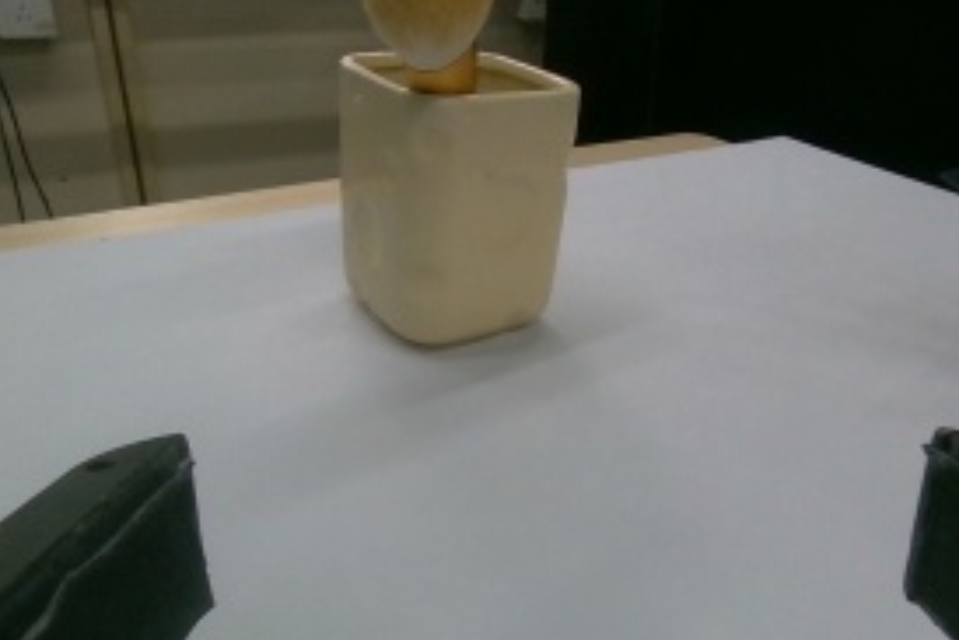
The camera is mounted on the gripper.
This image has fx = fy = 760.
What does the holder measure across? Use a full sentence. To fit around the holder, the fingers should spread 0.097 m.
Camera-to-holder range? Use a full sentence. As far as I can tell, the holder is 0.293 m from the camera.
